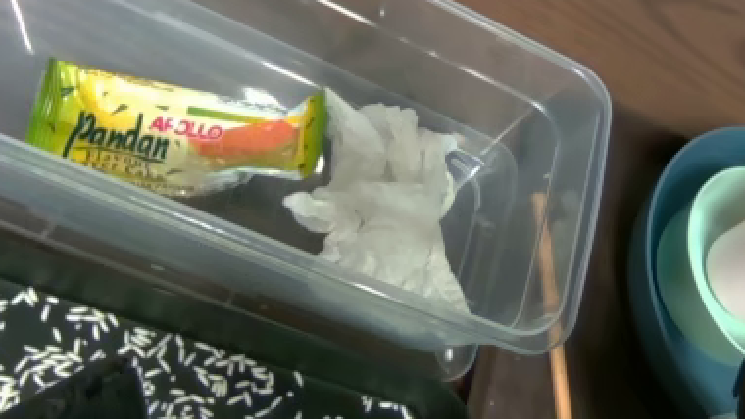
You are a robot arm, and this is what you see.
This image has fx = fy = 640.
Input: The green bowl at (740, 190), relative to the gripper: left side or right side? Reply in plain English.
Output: For the green bowl, it's right.
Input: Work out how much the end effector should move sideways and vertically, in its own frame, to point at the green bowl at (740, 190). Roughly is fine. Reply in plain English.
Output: Go 18cm right and 10cm down.
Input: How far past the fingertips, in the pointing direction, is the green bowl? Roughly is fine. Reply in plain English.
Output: Roughly 25cm ahead of the tips.
